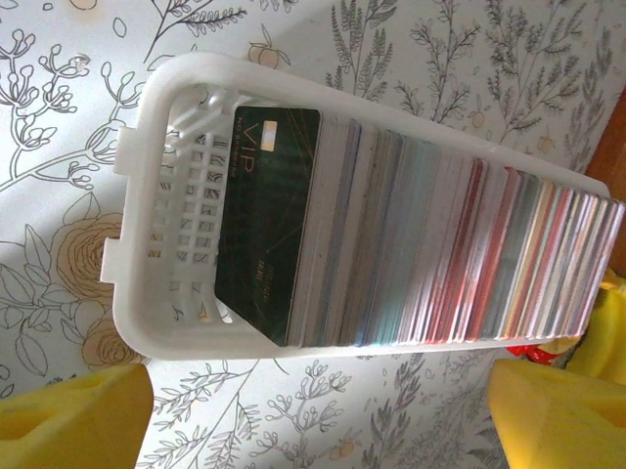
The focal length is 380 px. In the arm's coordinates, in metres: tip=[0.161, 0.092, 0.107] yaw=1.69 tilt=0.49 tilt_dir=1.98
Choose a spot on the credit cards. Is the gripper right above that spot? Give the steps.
Credit cards: at (440, 254)
Going straight down, the gripper lands at: (231, 269)
Offset right in the image ≈ 0.078 m
Offset up in the image ≈ 0.005 m
Image right, in the arm's axes = (cos(yaw), sin(yaw)) = (cos(1.69), sin(1.69)) = (-0.119, 0.993)
Image up, in the arm's axes = (-sin(yaw), cos(yaw)) = (-0.993, -0.119)
Move = offset right · image right + offset up · image up = 0.078 · (-0.119, 0.993) + 0.005 · (-0.993, -0.119) = (-0.014, 0.077) m
New position = tip + move = (0.161, 0.092) + (-0.014, 0.077) = (0.147, 0.169) m
Distance to move = √((-0.014)² + 0.077²) = 0.078 m
Lined up (within 0.02 m)? 0.078 ≥ 0.02, so no
